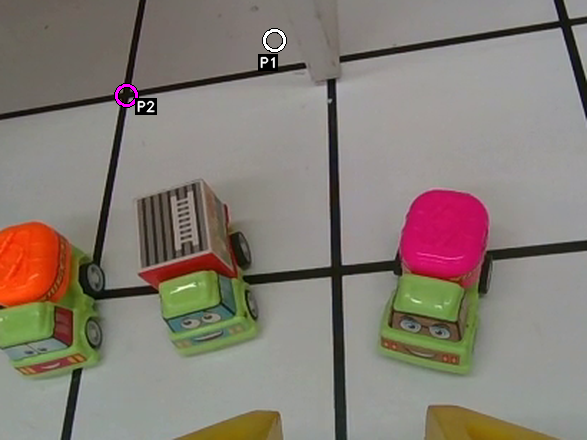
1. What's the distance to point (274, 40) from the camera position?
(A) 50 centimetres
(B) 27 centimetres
B
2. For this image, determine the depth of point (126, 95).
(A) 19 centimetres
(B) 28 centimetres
B
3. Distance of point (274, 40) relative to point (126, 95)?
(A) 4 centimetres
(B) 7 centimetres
B
